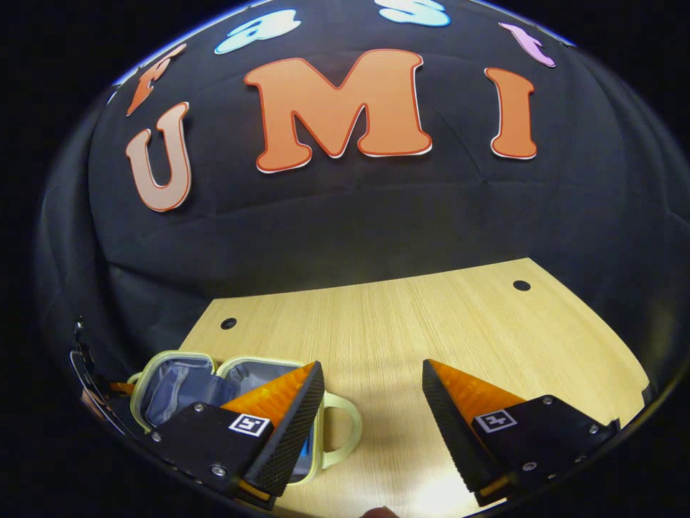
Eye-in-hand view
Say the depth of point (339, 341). Around 470 millimetres.
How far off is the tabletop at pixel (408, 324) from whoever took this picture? Around 481 millimetres.
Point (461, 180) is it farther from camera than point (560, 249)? No.
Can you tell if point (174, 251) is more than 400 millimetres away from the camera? Yes.
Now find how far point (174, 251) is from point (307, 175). Around 472 millimetres.
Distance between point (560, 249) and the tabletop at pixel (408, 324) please Around 670 millimetres.
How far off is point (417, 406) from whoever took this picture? Around 295 millimetres.
